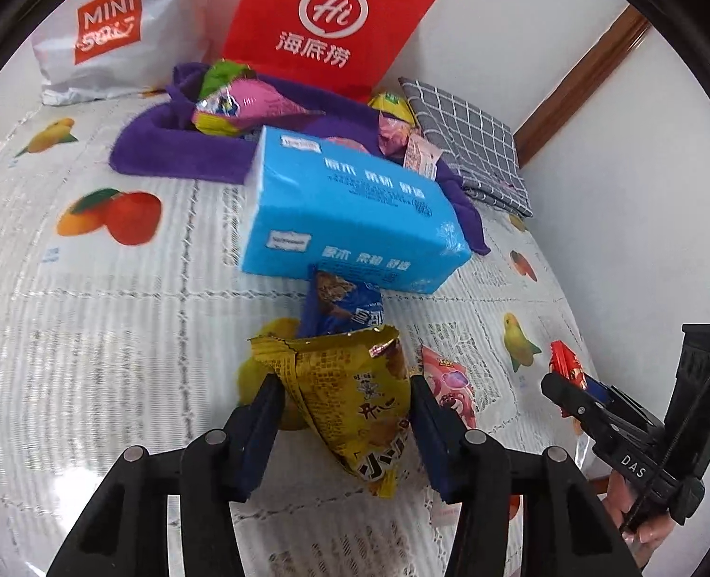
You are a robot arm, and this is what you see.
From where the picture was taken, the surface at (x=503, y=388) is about 21.7 centimeters away.
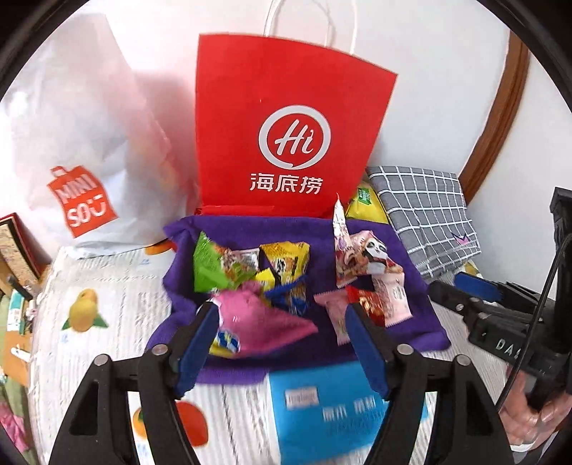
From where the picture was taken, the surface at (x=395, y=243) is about 32.8 centimeters away.
